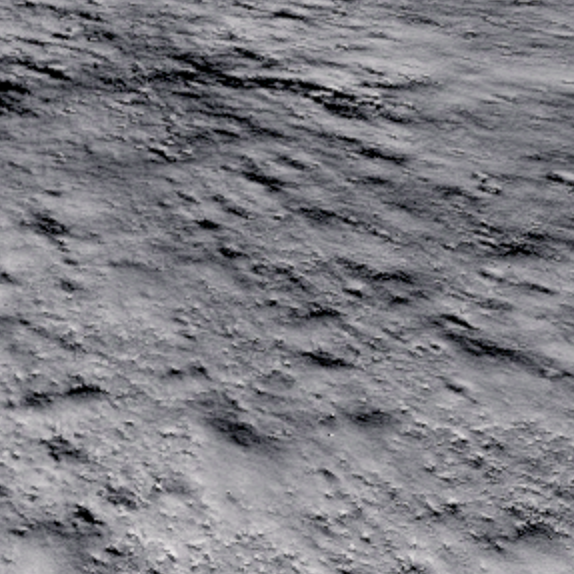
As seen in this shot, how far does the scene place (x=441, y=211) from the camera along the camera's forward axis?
45.7 feet

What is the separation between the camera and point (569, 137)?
55.7 feet

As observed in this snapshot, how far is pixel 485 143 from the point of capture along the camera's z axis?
54.0ft

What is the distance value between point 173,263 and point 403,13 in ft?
56.3

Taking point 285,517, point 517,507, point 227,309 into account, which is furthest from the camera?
point 227,309

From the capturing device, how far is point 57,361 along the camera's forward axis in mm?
9732

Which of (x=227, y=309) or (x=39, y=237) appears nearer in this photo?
(x=227, y=309)

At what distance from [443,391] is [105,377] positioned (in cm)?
491

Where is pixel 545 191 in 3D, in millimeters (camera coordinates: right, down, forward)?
(5302, -2144, 14844)

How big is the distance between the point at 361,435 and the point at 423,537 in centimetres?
147

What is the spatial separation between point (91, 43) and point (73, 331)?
14.7 metres

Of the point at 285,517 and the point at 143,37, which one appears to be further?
the point at 143,37

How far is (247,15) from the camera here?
929 inches

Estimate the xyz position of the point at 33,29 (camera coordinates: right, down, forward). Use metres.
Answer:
(-9.61, -9.87, 22.20)

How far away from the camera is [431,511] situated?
8519 mm

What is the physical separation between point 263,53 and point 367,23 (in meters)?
4.89

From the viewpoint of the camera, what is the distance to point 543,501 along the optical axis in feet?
29.0

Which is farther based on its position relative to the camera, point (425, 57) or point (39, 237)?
point (425, 57)

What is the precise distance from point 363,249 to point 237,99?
7.46m

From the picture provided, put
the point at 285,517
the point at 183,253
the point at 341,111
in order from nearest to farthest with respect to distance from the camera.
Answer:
the point at 285,517
the point at 183,253
the point at 341,111

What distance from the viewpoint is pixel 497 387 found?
10247 millimetres

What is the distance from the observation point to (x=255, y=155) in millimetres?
15386

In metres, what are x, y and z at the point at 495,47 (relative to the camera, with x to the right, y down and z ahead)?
(6.64, -7.96, 21.98)
